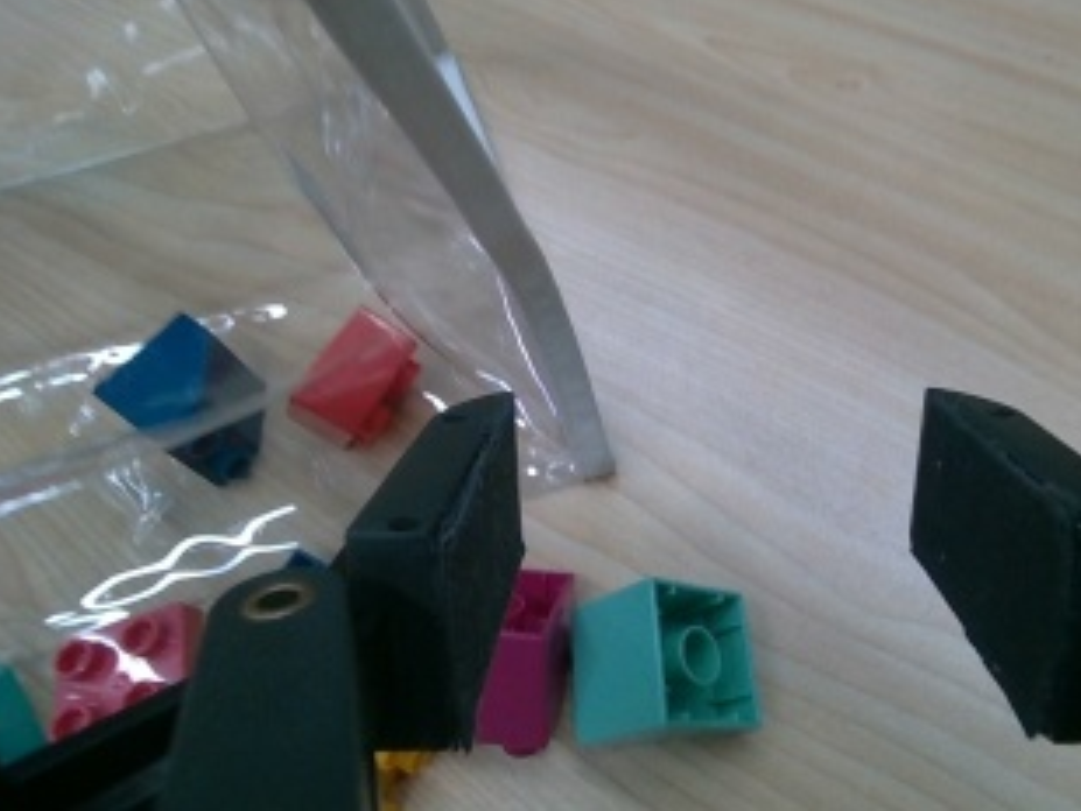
The estimated width of the teal block at (x=662, y=648) is 4.1cm.
The z-distance from the camera to the blue block at (x=183, y=379) is 20.2cm.
